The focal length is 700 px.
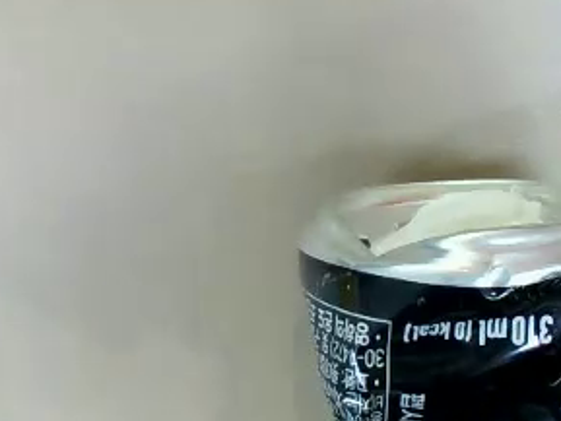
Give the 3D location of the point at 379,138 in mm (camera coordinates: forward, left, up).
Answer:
(148, -21, 15)

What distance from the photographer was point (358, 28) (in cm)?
14.3

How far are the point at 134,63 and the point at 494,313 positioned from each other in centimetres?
9.7

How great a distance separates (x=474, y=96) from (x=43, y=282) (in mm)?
113

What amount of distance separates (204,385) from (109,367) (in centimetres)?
2.5

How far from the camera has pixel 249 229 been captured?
158 millimetres

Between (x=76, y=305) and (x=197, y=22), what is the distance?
76mm

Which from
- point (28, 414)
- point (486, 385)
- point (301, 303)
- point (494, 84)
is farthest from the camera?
point (28, 414)

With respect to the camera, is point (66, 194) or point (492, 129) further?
point (66, 194)

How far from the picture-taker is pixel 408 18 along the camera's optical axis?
5.54 inches

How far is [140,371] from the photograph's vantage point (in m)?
0.172

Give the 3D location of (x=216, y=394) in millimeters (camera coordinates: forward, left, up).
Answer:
(170, 16, -46)

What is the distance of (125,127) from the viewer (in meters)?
0.157

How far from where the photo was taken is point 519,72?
13.9 centimetres

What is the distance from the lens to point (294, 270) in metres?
0.159

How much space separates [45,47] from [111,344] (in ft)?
0.244

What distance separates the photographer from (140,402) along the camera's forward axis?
175mm

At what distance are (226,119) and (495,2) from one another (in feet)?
0.206

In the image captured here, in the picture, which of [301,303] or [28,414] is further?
[28,414]

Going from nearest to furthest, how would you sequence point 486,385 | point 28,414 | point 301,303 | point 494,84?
1. point 486,385
2. point 494,84
3. point 301,303
4. point 28,414

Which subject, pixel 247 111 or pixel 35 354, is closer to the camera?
pixel 247 111

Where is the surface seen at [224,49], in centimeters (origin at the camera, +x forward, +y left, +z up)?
(14.9, 1.2, 3.5)

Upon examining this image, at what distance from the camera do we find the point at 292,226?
0.513ft
